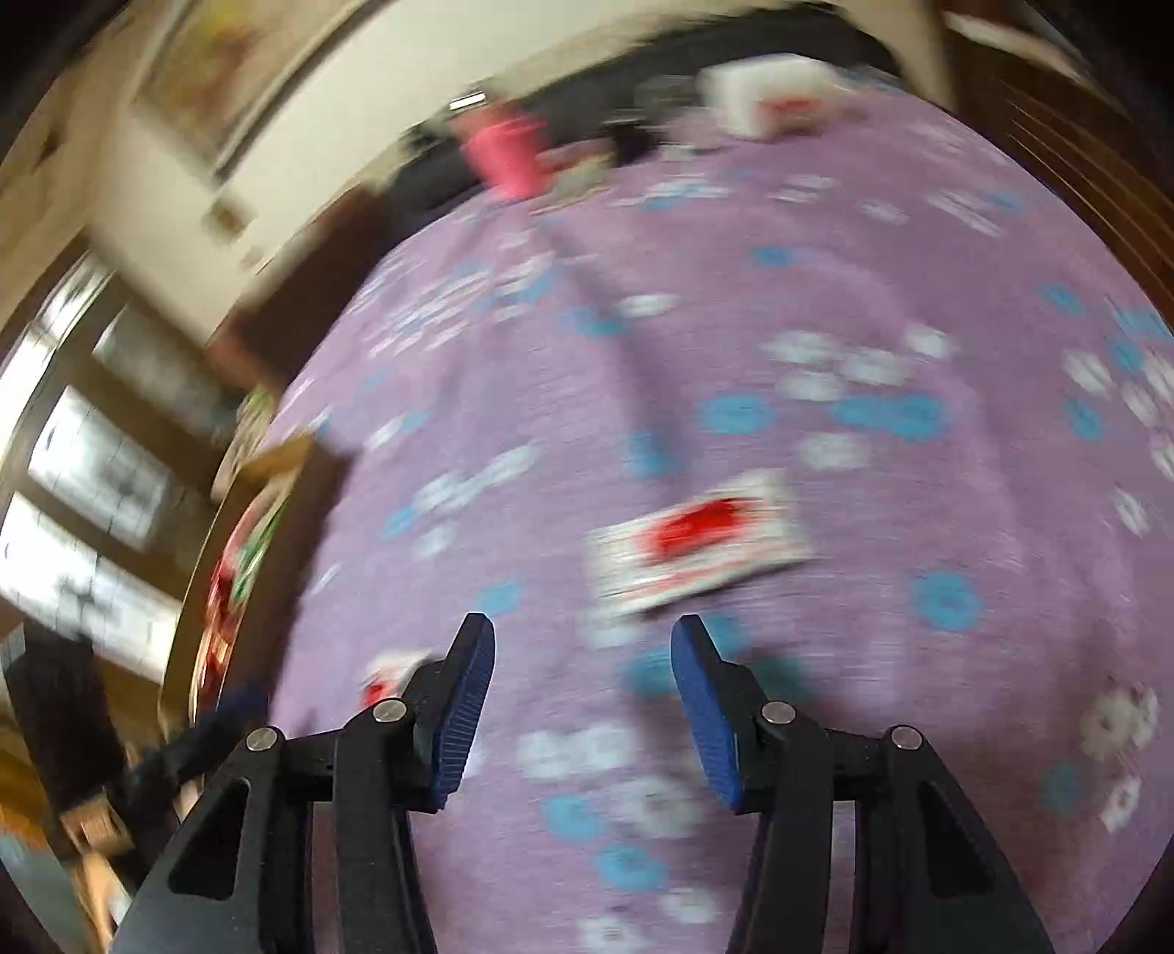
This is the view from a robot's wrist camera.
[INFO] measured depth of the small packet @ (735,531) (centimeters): 15.6
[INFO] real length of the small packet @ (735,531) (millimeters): 81
